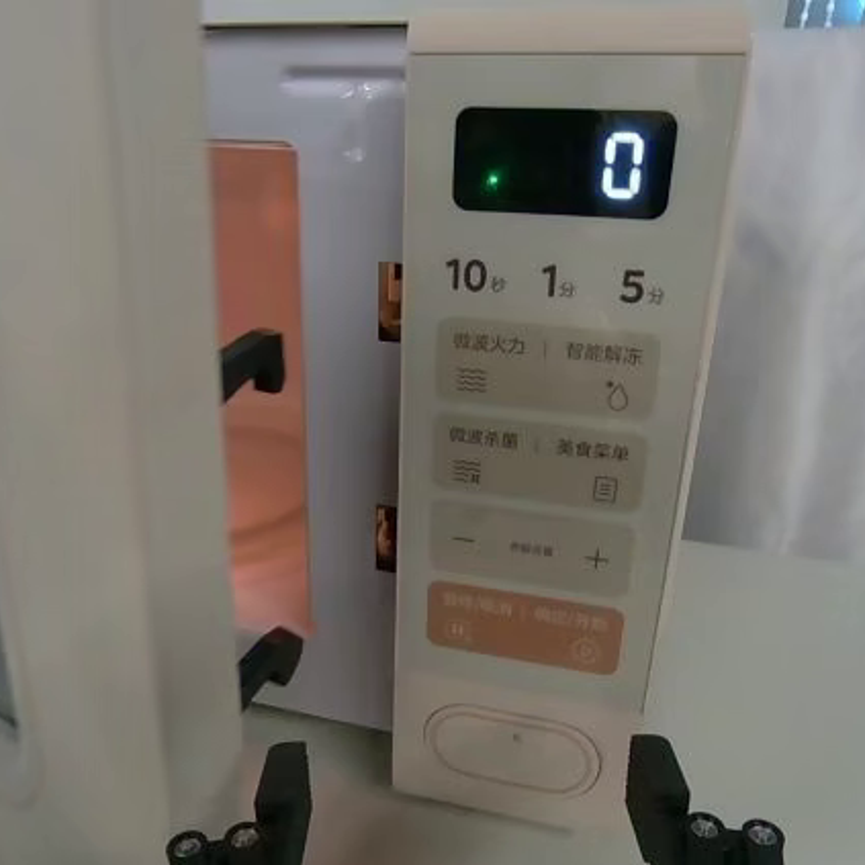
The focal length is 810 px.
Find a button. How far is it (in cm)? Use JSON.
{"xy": [514, 751], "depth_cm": 26.1}
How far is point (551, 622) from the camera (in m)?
0.24
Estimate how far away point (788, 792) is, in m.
0.31
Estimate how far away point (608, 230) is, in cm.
19.7
